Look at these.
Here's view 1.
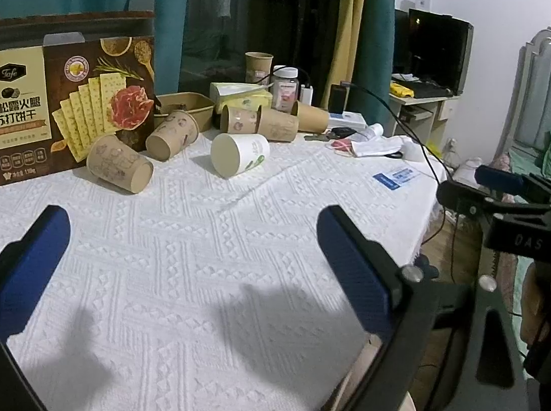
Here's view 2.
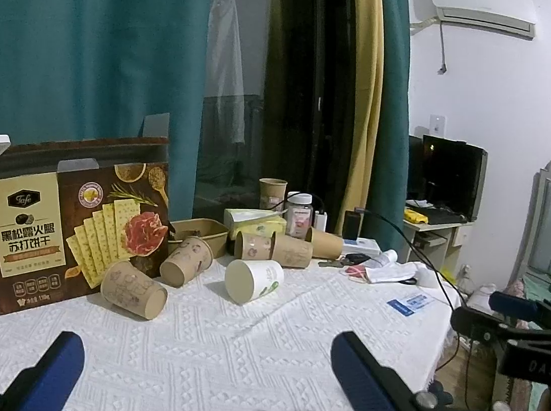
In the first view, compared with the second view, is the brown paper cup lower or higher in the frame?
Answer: higher
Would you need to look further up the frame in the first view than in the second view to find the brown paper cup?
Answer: yes
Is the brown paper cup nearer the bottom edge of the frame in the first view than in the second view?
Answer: no
